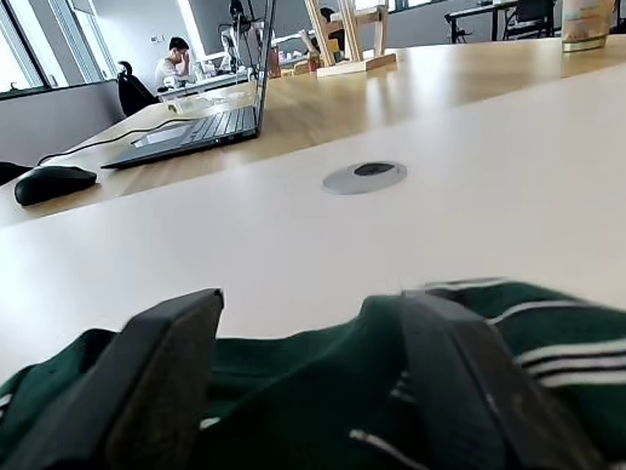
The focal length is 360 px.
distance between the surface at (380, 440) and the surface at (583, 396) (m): 0.052
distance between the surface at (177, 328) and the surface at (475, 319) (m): 0.060
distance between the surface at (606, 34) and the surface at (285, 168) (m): 0.536
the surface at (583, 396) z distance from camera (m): 0.092
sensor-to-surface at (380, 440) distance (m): 0.088
